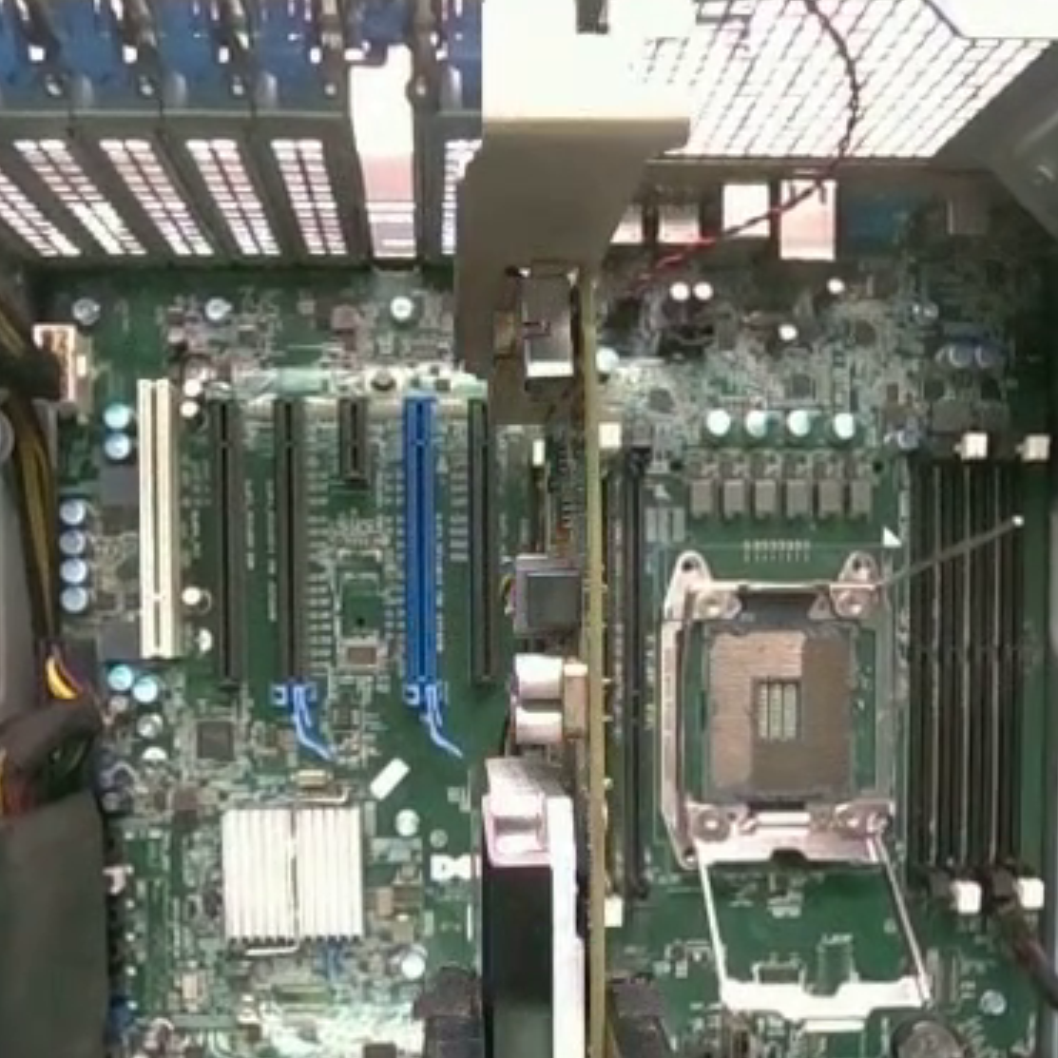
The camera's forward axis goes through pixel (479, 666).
**Where would the CPU socket be in the camera's coordinate system (x right, y down, z forward)? Give x, y, z in meters.**
(0.097, 0.027, 0.365)

